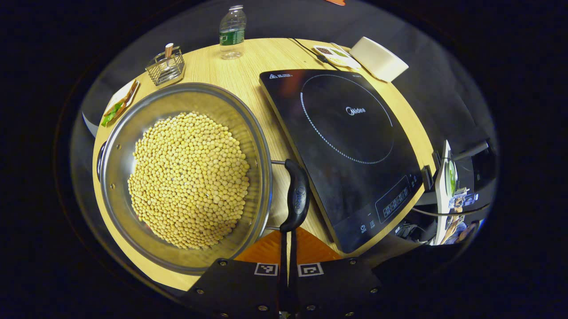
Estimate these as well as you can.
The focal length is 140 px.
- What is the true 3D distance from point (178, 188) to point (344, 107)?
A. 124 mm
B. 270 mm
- B
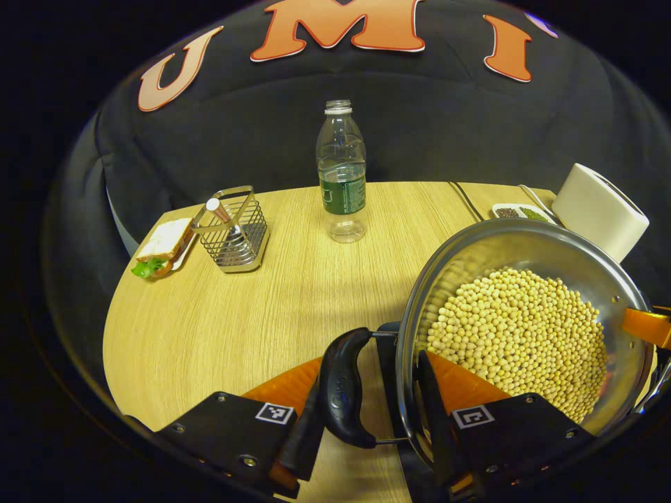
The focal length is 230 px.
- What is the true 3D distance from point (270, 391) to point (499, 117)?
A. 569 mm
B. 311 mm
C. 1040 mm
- A
